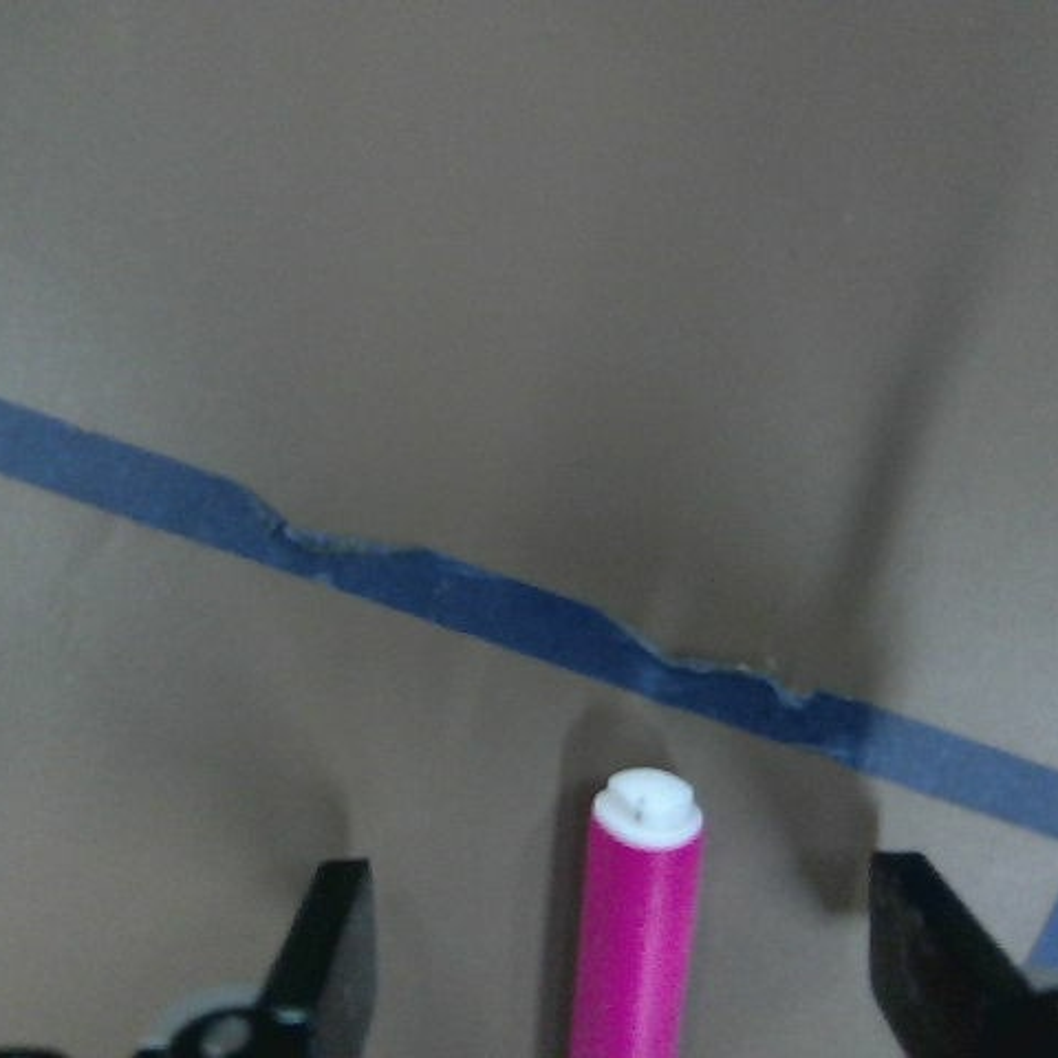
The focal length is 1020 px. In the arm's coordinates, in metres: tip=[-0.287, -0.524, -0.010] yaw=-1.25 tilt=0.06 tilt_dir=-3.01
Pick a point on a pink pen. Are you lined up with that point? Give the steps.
Pink pen: at (649, 825)
Spot straight below the gripper: (620, 905)
Gap right in the image ≈ 0.003 m
Gap up in the image ≈ 0.023 m
Image right, in the arm's axes = (cos(yaw), sin(yaw)) = (cos(-1.25), sin(-1.25)) = (0.315, -0.949)
Image up, in the arm's axes = (-sin(yaw), cos(yaw)) = (0.949, 0.315)
Move = gap right × image right + gap up × image up = 0.003 × (0.315, -0.949) + 0.023 × (0.949, 0.315) = (0.023, 0.004) m
Goal = tip + move = (-0.287, -0.524) + (0.023, 0.004) = (-0.264, -0.520) m
Length of the move = √(0.023² + 0.004²) = 0.023 m
Lined up (within 0.02 m)? 0.023 ≥ 0.02, so no
